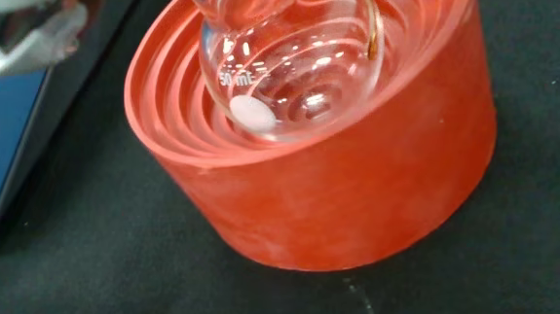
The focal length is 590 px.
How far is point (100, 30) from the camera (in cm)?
27.0
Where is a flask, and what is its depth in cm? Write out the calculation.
Position in the image: (292, 47)
Opposite edges: (199, 54), (383, 54)
Size in pixels = 383 − 199 = 184 px
Physical size ≈ 4.7 cm
Distance = focal length × physical size / size in pixels = 590 × 4.7 / 184 = 15.1 cm
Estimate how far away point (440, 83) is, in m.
0.13
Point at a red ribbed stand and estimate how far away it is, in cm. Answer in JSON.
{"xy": [338, 200], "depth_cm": 13.8}
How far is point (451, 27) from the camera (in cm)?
12.7
